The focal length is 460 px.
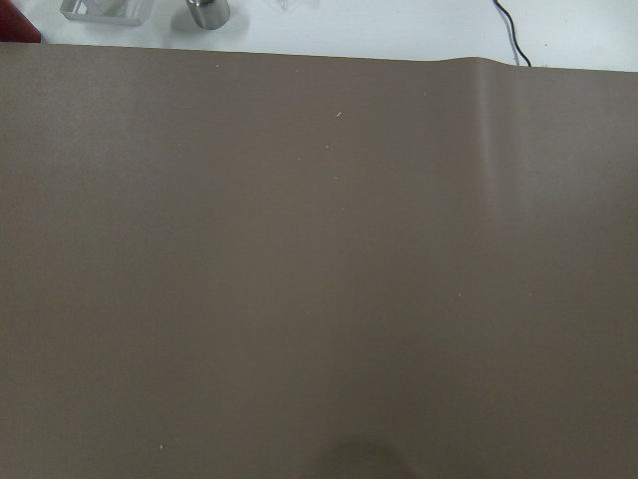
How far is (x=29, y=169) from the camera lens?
21.58 inches

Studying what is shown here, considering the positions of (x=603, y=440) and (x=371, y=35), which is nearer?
(x=603, y=440)

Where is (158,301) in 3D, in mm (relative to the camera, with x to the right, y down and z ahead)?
(-173, 64, 496)

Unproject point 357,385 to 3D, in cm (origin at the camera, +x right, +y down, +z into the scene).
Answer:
(3.8, 14.3, 46.1)

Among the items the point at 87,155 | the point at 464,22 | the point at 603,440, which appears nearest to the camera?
the point at 603,440

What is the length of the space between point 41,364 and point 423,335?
1.310 ft

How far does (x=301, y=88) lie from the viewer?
0.556 m

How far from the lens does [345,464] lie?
443 mm

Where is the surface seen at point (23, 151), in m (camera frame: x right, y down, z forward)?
(-0.355, -0.109, 0.555)

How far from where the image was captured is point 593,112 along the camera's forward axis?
52.5 centimetres

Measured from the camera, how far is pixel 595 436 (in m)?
0.437

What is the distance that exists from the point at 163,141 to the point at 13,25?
347 mm

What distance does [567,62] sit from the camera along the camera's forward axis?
66.0 centimetres

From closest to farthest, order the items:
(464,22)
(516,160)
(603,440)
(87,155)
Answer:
(603,440) < (516,160) < (87,155) < (464,22)

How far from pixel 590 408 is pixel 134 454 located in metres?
0.446

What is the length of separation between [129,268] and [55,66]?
293 mm

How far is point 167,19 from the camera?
728mm

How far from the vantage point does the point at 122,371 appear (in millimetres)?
479

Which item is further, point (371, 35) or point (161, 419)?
point (371, 35)

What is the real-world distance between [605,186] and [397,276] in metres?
0.248

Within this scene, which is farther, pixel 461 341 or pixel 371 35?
pixel 371 35

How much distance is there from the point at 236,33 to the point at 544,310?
580 mm

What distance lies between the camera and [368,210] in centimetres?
51.0
